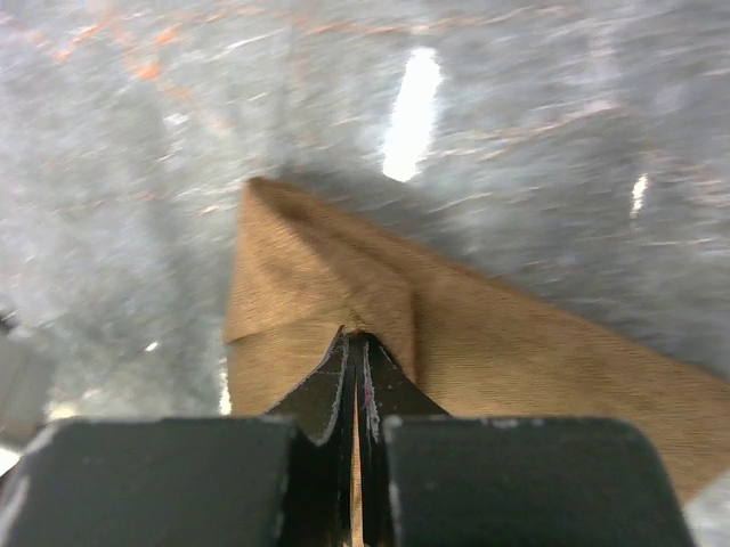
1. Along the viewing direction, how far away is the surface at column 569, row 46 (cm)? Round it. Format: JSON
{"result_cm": 11}
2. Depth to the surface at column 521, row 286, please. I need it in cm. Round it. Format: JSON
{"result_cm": 14}
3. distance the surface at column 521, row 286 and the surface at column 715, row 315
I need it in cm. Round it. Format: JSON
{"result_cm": 5}
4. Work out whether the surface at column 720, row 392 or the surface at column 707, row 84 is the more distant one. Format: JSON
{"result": "surface at column 720, row 392"}
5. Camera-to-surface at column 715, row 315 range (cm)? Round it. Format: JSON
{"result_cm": 12}
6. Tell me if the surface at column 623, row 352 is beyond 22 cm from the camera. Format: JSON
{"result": false}
